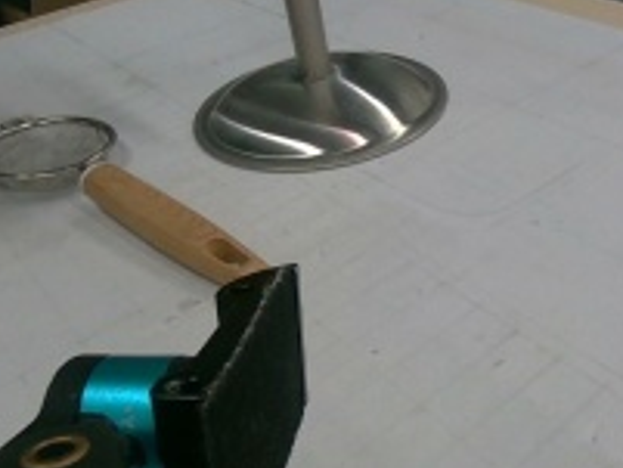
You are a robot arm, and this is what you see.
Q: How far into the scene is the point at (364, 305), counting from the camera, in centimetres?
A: 26.5 centimetres
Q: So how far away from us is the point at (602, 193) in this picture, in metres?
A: 0.294 metres
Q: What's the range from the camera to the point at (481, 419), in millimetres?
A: 209 millimetres
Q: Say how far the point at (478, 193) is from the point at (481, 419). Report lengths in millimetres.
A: 132 millimetres
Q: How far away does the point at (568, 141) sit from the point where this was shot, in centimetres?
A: 33.6 centimetres
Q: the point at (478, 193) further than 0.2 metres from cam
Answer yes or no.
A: Yes
